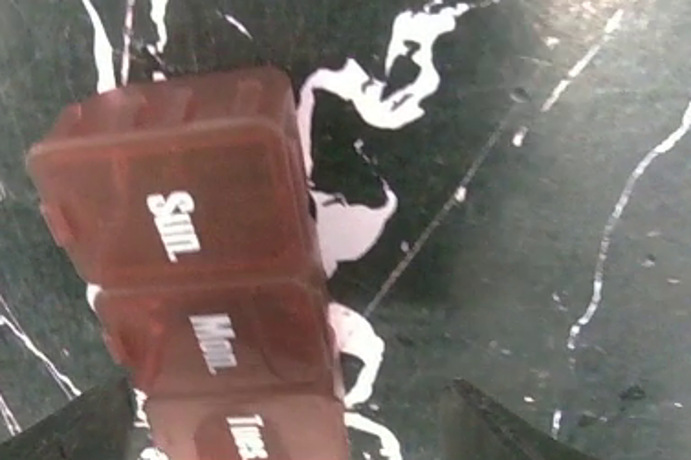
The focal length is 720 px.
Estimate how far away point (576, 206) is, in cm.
13.2
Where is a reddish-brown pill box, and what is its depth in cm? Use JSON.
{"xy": [173, 191], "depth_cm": 10.6}
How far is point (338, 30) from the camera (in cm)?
11.2
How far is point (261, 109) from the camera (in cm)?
10.1
